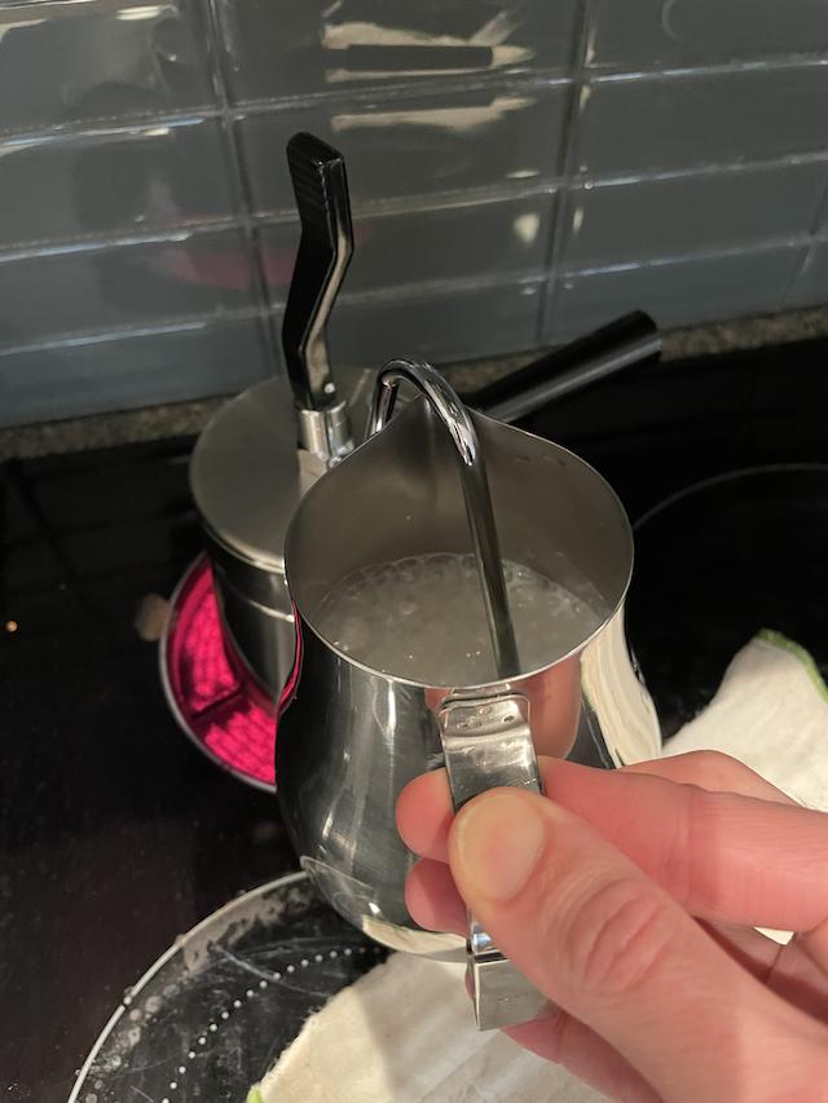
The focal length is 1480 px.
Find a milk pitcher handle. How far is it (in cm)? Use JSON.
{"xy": [472, 772], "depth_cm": 32.5}
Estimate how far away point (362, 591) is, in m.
0.411
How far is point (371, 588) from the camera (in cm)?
41.2
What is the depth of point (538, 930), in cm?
32.6
